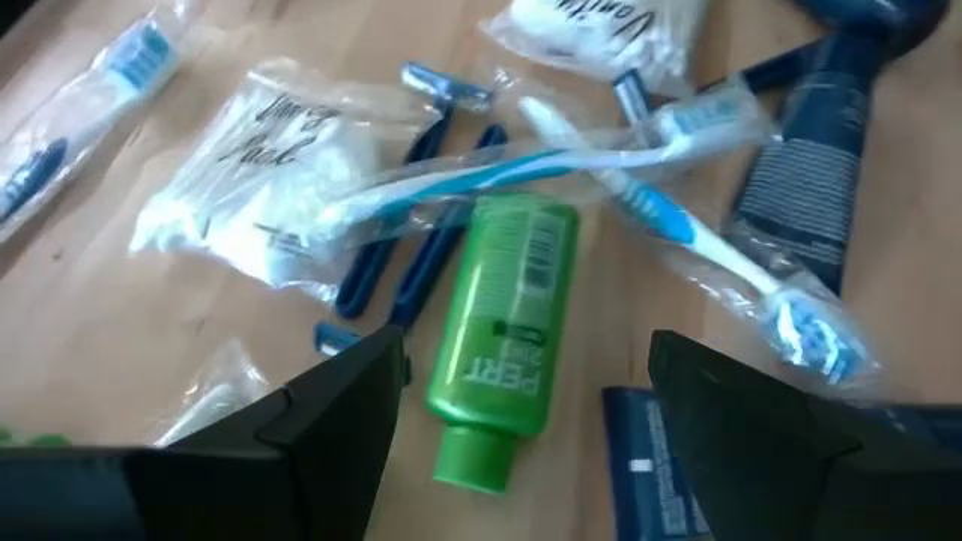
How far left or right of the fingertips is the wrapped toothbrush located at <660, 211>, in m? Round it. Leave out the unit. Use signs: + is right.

+0.06

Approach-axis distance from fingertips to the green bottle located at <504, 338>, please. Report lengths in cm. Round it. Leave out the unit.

4

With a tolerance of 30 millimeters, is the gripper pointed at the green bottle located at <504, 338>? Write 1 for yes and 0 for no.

1

